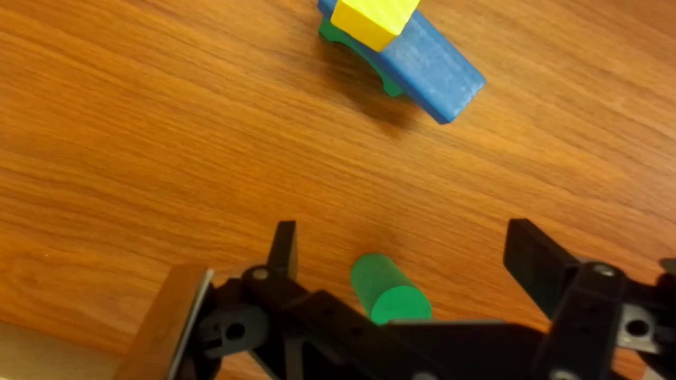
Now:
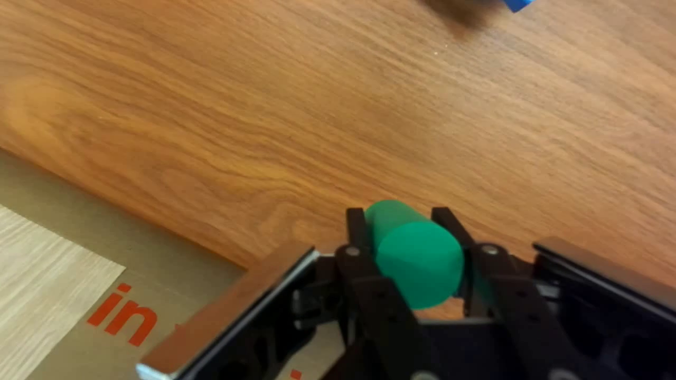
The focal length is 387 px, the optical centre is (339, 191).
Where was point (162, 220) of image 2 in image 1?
[123, 349]
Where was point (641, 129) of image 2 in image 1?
[563, 198]
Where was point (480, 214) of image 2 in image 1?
[437, 292]
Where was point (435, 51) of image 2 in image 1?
[375, 153]
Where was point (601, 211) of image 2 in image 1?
hidden
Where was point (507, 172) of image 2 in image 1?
[455, 252]
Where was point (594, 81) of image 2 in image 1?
[517, 162]
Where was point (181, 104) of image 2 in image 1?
[132, 231]
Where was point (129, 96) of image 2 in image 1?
[76, 230]
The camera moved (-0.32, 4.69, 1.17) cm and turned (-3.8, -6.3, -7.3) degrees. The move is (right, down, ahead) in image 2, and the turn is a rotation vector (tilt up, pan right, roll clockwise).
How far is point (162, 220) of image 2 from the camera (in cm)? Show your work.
In image 1: (123, 349)
Lens distortion: small
Without the rotation = (123, 349) rotated by (3.8, 6.3, 7.3) degrees = (165, 289)
Parallax in y = 289 - 220 = 69 px
Pixels from centre = 289 - 191 = 98 px
Depth = (focal length * move down - pixels from centre * move ahead) / parallax = (387 * 4.69 - 98 * 1.17) / 69 = (1815.03 - 114.66) / 69 = 1700.37 / 69 = 24.6 cm
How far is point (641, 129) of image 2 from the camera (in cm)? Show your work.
In image 1: (563, 198)
Lens distortion: small
Without the rotation = (563, 198) rotated by (3.8, 6.3, 7.3) degrees = (622, 205)
Parallax in y = 205 - 129 = 76 px
Pixels from centre = 205 - 191 = 14 px
Depth = (focal length * move down - pixels from centre * move ahead) / parallax = (387 * 4.69 - 14 * 1.17) / 76 = (1815.03 - 16.38) / 76 = 1798.65 / 76 = 23.7 cm
